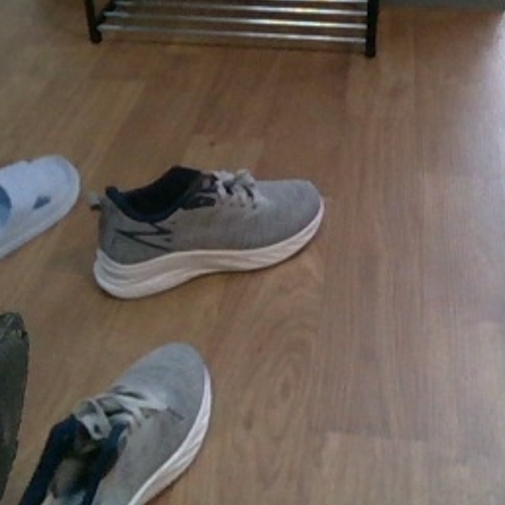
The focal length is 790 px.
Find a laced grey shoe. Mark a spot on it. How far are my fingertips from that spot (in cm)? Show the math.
Where the fingertips would meet: at (350, 342), depth ~ 10.0 cm
Laced grey shoe: at (173, 230), depth ~ 83.4 cm
Forward = object depth - fingertip depth = 83.4 - 10.0 = 73.4 cm
Right of the fingertips ~ -13.0 cm
Down from the fingertips ~ 4.6 cm
Straight-line distance = sqrt(forward**2 + right**2 + down**2) = sqrt(73.4**2 + (-13.0)**2 + 4.6**2) = 74.7 cm
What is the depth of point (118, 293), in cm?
84.3
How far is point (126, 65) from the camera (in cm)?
132.4
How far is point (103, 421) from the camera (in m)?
0.570
